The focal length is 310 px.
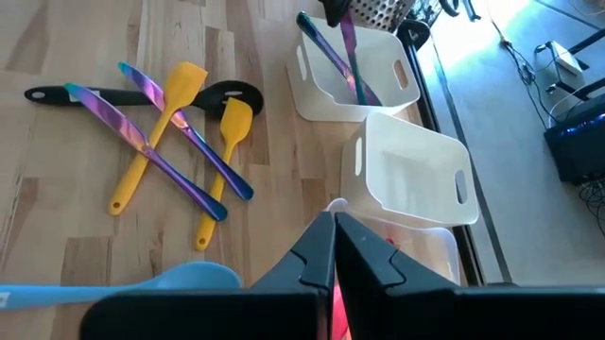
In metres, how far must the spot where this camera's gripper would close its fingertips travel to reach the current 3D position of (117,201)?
0.31

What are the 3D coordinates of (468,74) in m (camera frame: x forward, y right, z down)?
(2.414, 1.264, -0.762)

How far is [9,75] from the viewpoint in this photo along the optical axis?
0.34 metres

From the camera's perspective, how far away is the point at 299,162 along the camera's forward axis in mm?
451

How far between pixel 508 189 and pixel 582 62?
2.08 meters

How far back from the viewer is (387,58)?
0.55 m

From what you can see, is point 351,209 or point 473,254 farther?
point 473,254

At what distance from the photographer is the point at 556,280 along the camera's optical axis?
1.90m

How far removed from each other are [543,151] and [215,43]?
9.142 feet

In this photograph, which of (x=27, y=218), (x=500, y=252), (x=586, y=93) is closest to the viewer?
(x=27, y=218)

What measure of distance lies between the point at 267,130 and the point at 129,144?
17.9 cm

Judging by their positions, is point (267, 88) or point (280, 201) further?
point (267, 88)

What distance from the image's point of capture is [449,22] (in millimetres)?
2632

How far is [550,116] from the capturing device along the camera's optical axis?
105.39 inches

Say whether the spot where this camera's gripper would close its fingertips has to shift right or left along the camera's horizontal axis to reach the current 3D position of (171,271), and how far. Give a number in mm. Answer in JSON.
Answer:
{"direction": "left", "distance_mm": 153}

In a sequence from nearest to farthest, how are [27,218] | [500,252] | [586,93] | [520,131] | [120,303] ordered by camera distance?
1. [120,303]
2. [27,218]
3. [500,252]
4. [520,131]
5. [586,93]

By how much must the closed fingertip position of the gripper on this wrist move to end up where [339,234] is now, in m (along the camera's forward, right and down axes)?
(-0.021, -0.002, 0.000)

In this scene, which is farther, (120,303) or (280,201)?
(280,201)

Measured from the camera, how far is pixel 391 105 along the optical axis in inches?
21.18

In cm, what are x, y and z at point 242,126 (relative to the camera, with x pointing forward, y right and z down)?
(41.7, -9.0, -6.0)

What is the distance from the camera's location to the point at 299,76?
457 millimetres

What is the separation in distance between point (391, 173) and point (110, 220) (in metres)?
0.40

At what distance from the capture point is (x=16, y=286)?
27.0 cm

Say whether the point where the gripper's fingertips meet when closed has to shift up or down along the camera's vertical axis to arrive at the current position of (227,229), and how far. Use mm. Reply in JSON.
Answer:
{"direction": "down", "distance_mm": 54}

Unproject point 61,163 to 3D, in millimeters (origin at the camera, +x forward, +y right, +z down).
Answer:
(326, -265, -7)

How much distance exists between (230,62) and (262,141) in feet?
0.45

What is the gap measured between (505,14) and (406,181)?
3.59 meters
